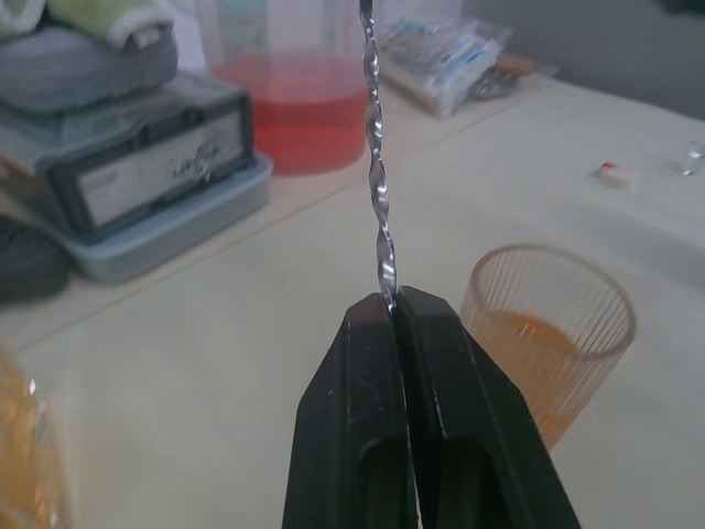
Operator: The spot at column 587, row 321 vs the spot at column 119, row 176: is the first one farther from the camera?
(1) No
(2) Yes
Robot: 1
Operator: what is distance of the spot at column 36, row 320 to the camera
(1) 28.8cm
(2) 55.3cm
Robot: 1
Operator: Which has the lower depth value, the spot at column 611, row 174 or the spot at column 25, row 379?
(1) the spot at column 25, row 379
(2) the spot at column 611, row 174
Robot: 1
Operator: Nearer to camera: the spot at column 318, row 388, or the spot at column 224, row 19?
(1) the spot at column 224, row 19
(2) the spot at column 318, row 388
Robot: 2
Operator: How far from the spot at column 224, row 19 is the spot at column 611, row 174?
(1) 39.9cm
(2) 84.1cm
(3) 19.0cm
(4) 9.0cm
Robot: 1
